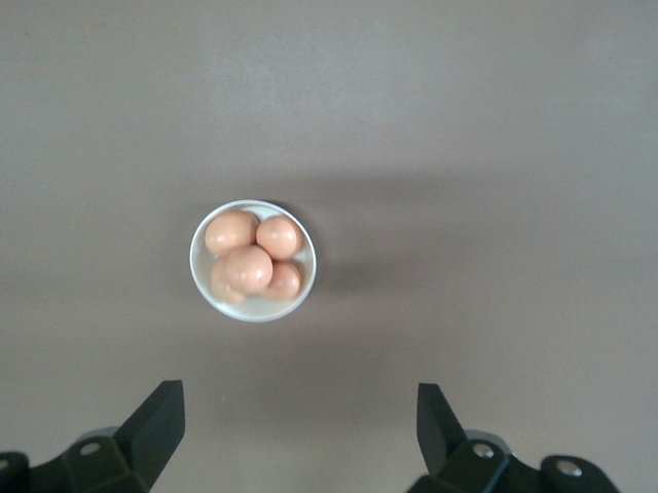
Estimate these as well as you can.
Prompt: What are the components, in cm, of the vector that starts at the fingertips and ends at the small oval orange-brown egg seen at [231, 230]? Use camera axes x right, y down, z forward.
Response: [-8.1, -7.6, 20.4]

